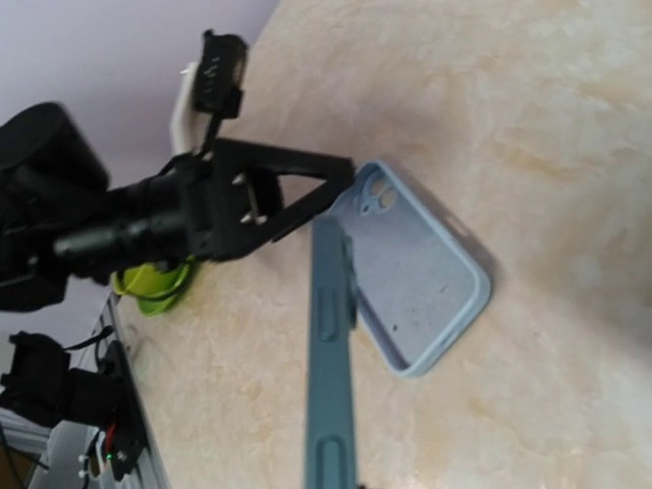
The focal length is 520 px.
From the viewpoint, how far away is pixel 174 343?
20.86 inches

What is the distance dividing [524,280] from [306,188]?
230 mm

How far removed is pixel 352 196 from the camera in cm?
38.4

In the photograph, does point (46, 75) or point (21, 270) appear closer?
point (21, 270)

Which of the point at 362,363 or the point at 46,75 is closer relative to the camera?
the point at 362,363

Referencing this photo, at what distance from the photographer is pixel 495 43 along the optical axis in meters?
0.326

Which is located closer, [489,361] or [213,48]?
[489,361]

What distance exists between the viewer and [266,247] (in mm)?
455

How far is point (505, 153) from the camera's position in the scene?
0.949 ft

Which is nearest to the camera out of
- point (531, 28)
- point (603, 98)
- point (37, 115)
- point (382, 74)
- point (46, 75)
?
point (603, 98)

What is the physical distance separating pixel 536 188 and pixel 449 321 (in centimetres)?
8.5

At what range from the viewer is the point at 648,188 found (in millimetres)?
216

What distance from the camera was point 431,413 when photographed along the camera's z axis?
26.6 centimetres

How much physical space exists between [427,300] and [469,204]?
0.061 m

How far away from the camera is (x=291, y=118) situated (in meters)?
0.507

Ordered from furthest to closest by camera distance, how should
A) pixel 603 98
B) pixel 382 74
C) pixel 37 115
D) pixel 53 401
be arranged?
pixel 53 401
pixel 382 74
pixel 37 115
pixel 603 98

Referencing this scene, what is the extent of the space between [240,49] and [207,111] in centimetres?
4.8

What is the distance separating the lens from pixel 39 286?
1.063 ft

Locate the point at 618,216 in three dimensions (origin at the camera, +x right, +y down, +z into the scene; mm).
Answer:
(140, -13, 223)

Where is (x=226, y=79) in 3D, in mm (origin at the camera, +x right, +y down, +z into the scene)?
(-60, -106, 323)

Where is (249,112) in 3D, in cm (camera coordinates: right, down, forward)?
(-8.4, -15.4, 59.4)

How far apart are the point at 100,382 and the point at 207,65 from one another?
0.402m

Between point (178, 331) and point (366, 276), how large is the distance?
272 millimetres
